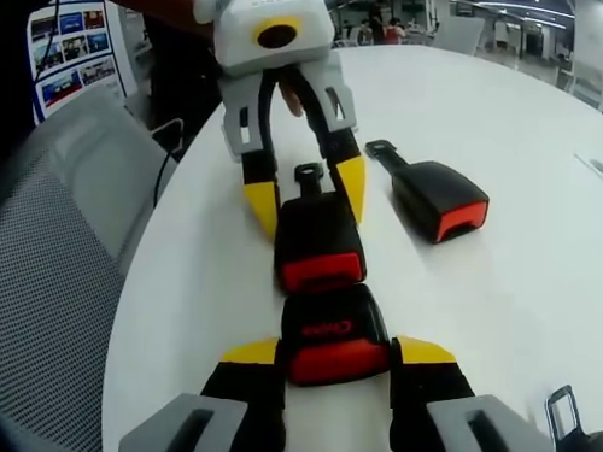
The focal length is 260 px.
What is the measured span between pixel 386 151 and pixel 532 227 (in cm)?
17.0

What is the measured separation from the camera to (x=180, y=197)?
29.2cm

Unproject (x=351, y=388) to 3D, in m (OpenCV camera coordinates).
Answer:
(0.023, 0.083, 0.109)

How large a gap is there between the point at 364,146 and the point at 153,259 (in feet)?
0.856

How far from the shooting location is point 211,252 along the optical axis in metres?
0.206

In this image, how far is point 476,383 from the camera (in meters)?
0.090

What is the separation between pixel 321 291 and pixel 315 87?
0.144 m

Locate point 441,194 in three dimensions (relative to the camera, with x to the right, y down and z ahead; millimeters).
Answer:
(96, -22, 155)

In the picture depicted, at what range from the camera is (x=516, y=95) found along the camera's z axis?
1.375 feet

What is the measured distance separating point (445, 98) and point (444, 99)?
12 mm

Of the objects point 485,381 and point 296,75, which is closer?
point 485,381

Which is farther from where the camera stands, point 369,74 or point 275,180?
point 369,74

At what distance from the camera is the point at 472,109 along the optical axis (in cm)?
35.0

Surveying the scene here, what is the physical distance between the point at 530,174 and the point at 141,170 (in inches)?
19.43

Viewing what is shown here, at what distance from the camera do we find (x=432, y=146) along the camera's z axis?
0.264 m

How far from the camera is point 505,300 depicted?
0.383 ft

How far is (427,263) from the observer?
6.06 inches

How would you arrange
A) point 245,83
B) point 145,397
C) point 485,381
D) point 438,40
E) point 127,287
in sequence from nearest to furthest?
point 485,381 → point 145,397 → point 245,83 → point 127,287 → point 438,40

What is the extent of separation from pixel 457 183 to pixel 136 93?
7.756 ft

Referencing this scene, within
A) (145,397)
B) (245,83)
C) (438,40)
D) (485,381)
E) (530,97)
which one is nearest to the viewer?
(485,381)

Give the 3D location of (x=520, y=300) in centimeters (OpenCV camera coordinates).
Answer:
(13.7, 4.8, 11.2)

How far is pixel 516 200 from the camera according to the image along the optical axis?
0.568 ft

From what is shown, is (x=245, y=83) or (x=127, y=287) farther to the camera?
(x=127, y=287)
